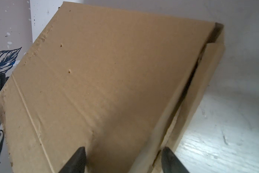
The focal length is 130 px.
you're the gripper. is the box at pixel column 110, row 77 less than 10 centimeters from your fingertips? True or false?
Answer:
true
